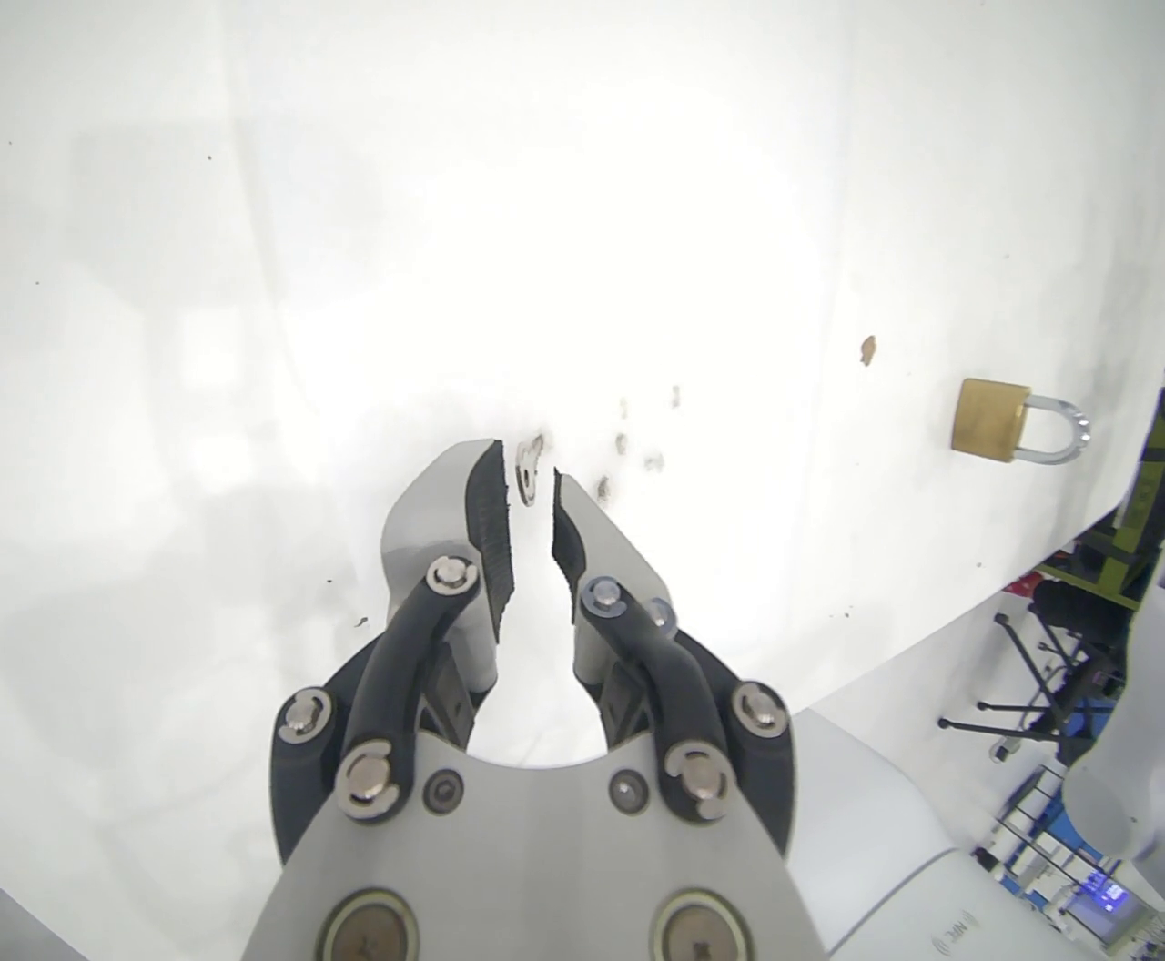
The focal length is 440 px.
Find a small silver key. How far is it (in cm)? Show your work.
Location: (529, 468)
Endpoints: (521, 499), (531, 438)
Size in pixels = sqrt((531 - 521)^2 + (499 - 438)^2) = 62 px
Real size: about 2.2 cm
Depth = focal length * real size / size in pixels = 440 * 2.2 / 62 = 15.6 cm
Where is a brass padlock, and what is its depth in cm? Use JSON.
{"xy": [992, 420], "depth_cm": 23.7}
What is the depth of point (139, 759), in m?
0.14
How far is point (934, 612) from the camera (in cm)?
33.1
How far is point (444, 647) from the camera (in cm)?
8.0
